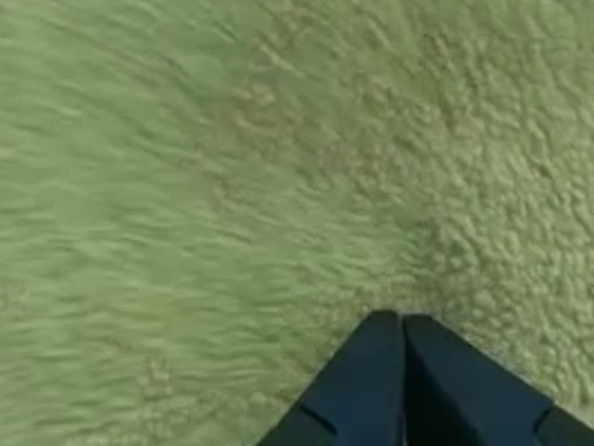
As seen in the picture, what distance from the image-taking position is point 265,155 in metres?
0.111

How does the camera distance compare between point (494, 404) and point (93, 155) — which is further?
point (93, 155)

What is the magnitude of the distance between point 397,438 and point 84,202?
0.066 m

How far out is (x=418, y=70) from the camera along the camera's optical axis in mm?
108

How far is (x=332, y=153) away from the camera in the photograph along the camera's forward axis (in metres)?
0.110

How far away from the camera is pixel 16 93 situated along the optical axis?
0.114 m

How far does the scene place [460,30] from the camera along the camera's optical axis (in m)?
0.108

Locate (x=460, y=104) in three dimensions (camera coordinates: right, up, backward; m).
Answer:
(0.025, 0.018, -0.108)

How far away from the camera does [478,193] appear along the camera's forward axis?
0.354 ft

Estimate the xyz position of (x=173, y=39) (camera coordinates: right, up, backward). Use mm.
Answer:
(-18, 28, -111)

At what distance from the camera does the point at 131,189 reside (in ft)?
0.370

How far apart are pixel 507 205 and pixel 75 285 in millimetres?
66

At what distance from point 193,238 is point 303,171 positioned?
0.77 inches

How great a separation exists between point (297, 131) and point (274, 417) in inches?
1.68

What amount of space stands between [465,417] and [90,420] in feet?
0.201

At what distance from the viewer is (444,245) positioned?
108 millimetres

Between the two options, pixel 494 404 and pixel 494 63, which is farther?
pixel 494 63

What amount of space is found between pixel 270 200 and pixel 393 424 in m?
0.049

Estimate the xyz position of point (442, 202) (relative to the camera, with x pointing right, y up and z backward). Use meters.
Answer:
(0.022, 0.003, -0.108)

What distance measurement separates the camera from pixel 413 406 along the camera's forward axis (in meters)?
0.089

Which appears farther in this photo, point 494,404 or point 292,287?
point 292,287
